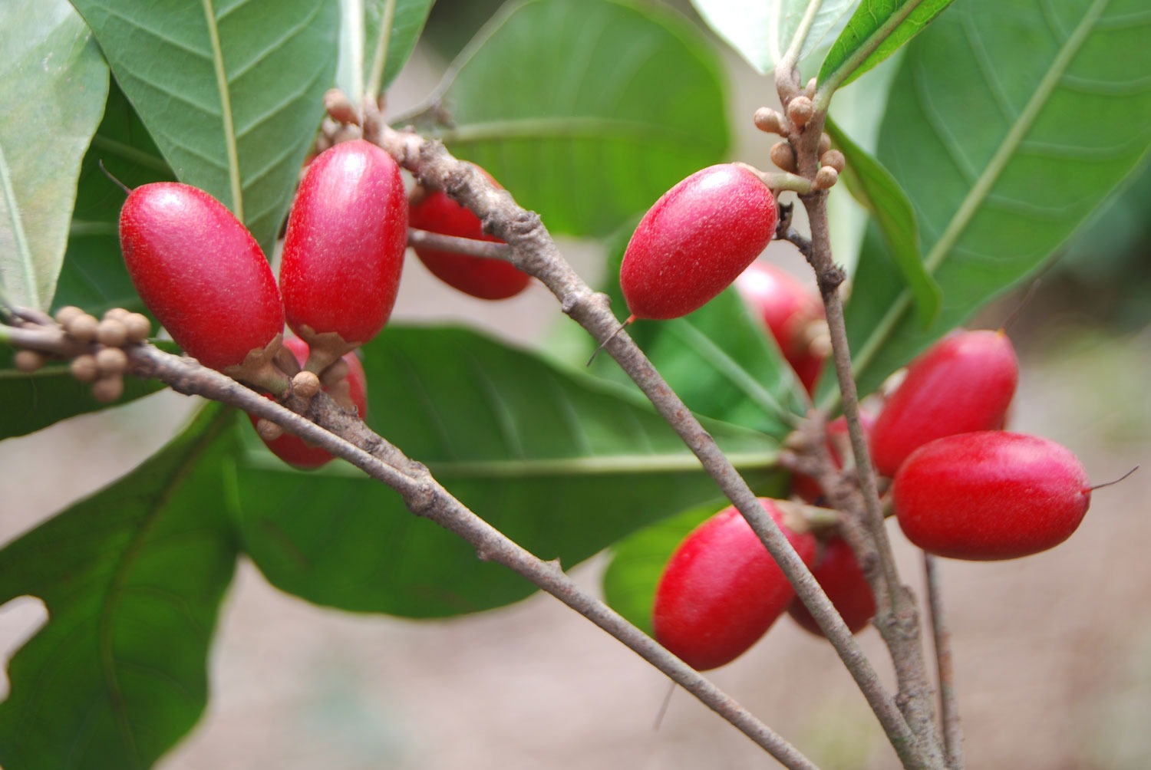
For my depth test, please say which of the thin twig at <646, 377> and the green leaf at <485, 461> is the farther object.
The green leaf.
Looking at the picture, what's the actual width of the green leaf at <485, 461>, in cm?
About 3.9 centimetres.
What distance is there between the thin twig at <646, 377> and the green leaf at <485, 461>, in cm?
About 5.6 centimetres.
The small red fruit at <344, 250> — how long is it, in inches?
About 0.9 inches.
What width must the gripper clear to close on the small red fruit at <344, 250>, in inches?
About 0.5 inches.
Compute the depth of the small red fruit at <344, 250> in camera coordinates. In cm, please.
About 13.1 centimetres.
